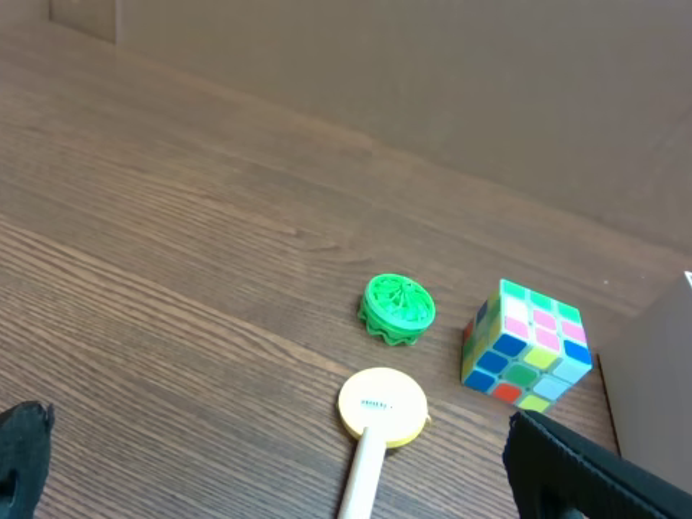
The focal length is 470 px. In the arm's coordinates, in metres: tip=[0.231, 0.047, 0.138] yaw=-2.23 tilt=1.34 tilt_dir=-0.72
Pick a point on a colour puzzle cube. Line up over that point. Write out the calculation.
Colour puzzle cube: pixel (528, 361)
Going straight down, the gripper lands: below the picture
Gap right in the picture ≈ 0.185 m
Gap up in the picture ≈ 0.131 m
Picture right, in the arm's axes = (cos(yaw), sin(yaw)) = (cos(-2.23), sin(-2.23)) = (-0.612, -0.790)
Picture up, in the arm's axes = (-sin(yaw), cos(yaw)) = (0.790, -0.612)
Move = gap right × picture right + gap up × picture up = 0.185 × (-0.612, -0.790) + 0.131 × (0.790, -0.612) = (-0.010, -0.226) m
New position = tip + move = (0.231, 0.047) + (-0.010, -0.226) = (0.221, -0.179) m
Distance to move = √((-0.010)² + (-0.226)²) = 0.226 m
Lined up to begin with (within 0.02 m)? 0.226 ≥ 0.02, so no
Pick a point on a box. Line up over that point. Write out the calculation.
Box: pixel (669, 362)
Going straight down, the gripper lands: below the picture
Gap right in the picture ≈ 0.274 m
Gap up in the picture ≈ 0.131 m
Picture right, in the arm's axes = (cos(yaw), sin(yaw)) = (cos(-2.23), sin(-2.23)) = (-0.612, -0.790)
Picture up, in the arm's axes = (-sin(yaw), cos(yaw)) = (0.790, -0.612)
Move = gap right × picture right + gap up × picture up = 0.274 × (-0.612, -0.790) + 0.131 × (0.790, -0.612) = (-0.064, -0.297) m
New position = tip + move = (0.231, 0.047) + (-0.064, -0.297) = (0.167, -0.250) m
Distance to move = √((-0.064)² + (-0.297)²) = 0.304 m
Lined up to begin with (within 0.02 m)? 0.304 ≥ 0.02, so no
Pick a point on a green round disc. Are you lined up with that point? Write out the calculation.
Green round disc: pixel (397, 309)
Going straight down, the gripper lands: below the picture
Gap right in the picture ≈ 0.115 m
Gap up in the picture ≈ 0.179 m
Picture right, in the arm's axes = (cos(yaw), sin(yaw)) = (cos(-2.23), sin(-2.23)) = (-0.612, -0.790)
Picture up, in the arm's axes = (-sin(yaw), cos(yaw)) = (0.790, -0.612)
Move = gap right × picture right + gap up × picture up = 0.115 × (-0.612, -0.790) + 0.179 × (0.790, -0.612) = (0.071, -0.200) m
New position = tip + move = (0.231, 0.047) + (0.071, -0.200) = (0.302, -0.153) m
Distance to move = √(0.071² + (-0.200)²) = 0.212 m
Lined up (within 0.02 m)? 0.212 ≥ 0.02, so no
